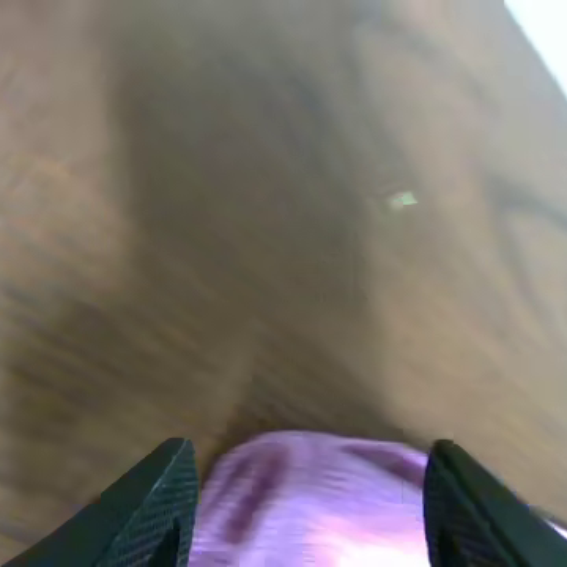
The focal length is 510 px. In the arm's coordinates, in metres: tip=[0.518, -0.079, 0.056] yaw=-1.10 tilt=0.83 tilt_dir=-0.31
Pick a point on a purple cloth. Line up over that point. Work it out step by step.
Purple cloth: pixel (311, 496)
Spot straight below the gripper: (167, 418)
Error right in the image ≈ 0.046 m
Error up in the image ≈ -0.028 m
Image right, in the arm's axes = (cos(yaw), sin(yaw)) = (cos(-1.10), sin(-1.10)) = (0.454, -0.891)
Image up, in the arm's axes = (-sin(yaw), cos(yaw)) = (0.891, 0.454)
Move = error right × image right + error up × image up = 0.046 × (0.454, -0.891) + (-0.028) × (0.891, 0.454) = (-0.004, -0.054) m
Goal = tip + move = (0.518, -0.079) + (-0.004, -0.054) = (0.514, -0.133) m
Distance to move = √((-0.004)² + (-0.054)²) = 0.054 m
Lined up to begin with (within 0.02 m)? 0.054 ≥ 0.02, so no
